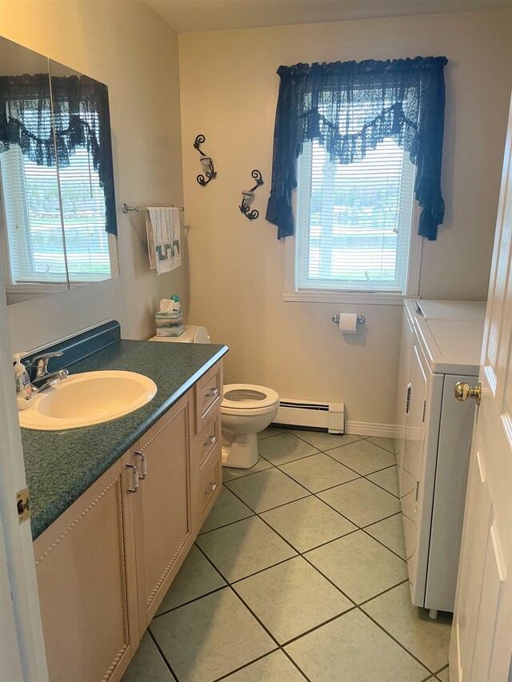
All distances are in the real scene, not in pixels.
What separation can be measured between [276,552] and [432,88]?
2542 mm

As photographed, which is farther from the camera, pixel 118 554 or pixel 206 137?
pixel 206 137

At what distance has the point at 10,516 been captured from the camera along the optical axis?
2.24ft

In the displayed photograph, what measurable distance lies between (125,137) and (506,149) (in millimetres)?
1871

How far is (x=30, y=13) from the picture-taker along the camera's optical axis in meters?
1.75

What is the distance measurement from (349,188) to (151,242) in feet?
4.15

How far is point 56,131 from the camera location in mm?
1864

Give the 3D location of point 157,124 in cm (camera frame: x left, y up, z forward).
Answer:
(55, 122, 284)

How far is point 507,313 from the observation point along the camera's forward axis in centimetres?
104

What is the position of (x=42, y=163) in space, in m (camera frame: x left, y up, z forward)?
(0.76, 0.63, 1.80)

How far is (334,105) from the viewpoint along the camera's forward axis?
2930mm

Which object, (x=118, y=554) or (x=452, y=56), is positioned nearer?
(x=118, y=554)

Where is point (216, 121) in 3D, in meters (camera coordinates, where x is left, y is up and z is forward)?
(0.25, 1.37, 3.15)

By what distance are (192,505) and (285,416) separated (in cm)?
144

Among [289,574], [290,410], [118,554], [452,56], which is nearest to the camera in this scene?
[118,554]

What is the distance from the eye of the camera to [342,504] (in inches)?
102

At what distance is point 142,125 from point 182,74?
0.72 m

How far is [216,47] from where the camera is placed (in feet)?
9.98

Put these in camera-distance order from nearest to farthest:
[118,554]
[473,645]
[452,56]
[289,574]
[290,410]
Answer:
[473,645], [118,554], [289,574], [452,56], [290,410]

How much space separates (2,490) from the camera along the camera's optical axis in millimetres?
667

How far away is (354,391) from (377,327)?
0.46 m

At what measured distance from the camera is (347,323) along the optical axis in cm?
316
